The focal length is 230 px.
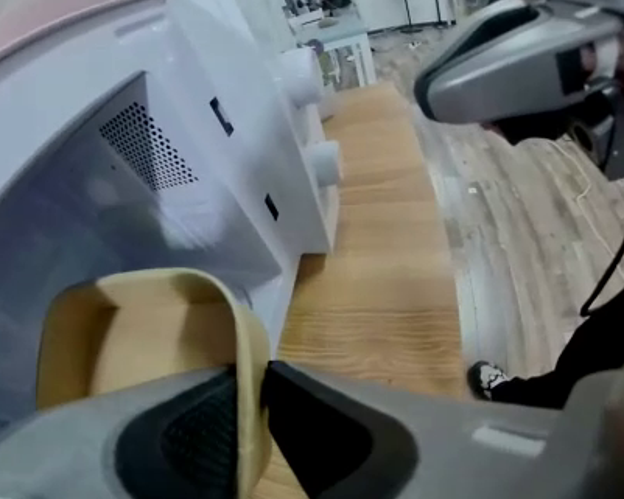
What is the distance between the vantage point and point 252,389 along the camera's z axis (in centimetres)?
9.1

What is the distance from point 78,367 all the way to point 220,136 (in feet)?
0.64

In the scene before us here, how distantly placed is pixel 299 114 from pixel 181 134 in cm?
8.4

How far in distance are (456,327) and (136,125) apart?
26.7cm

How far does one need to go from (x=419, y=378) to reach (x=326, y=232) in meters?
0.14

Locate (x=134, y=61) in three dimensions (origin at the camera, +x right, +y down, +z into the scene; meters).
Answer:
(-0.066, -0.077, 0.061)

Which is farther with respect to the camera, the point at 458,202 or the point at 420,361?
the point at 458,202

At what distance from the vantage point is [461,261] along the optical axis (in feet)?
3.22

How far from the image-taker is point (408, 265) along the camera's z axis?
23.2 cm

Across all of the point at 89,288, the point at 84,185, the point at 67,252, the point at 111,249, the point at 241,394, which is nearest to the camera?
the point at 241,394

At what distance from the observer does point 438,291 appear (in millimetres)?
210

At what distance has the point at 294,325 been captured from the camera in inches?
8.83

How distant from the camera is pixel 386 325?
205mm

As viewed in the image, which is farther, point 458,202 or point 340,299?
point 458,202

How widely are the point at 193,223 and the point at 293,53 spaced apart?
137 mm

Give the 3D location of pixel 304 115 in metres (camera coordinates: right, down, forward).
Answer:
(-0.003, -0.096, 0.158)

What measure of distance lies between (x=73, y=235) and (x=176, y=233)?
184 millimetres

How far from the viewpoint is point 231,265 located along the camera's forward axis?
0.682ft

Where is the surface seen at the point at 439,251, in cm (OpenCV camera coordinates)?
(12.8, 0.2, 23.1)

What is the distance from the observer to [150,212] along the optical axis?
0.16 meters

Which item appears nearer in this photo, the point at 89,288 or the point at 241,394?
the point at 241,394

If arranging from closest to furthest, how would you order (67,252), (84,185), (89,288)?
(89,288) < (84,185) < (67,252)

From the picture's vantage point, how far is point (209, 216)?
0.502 ft
